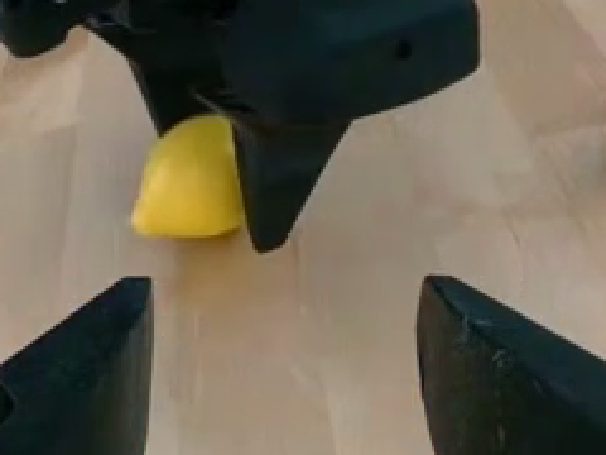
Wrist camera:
> Distance of the spot at (420, 140) from the lens? A rough figure will do.
Close to 33 cm.
> What's the depth to the spot at (82, 319)? A rough figure will do.
The depth is 9 cm.
> how far away is the spot at (352, 360) from the camera in this shot
A rough figure will do.
That's 26 cm.
> Compute the depth of the spot at (589, 59) in camera coordinates. A rough figure will do.
About 35 cm from the camera.
